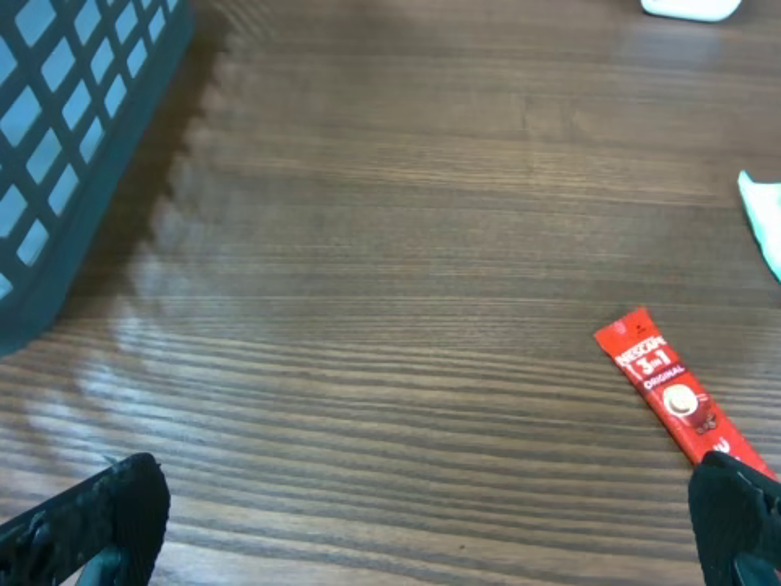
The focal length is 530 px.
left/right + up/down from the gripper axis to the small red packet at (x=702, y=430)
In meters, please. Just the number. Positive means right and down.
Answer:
0.135, 0.103
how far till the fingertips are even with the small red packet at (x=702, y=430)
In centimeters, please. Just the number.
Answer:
13.4
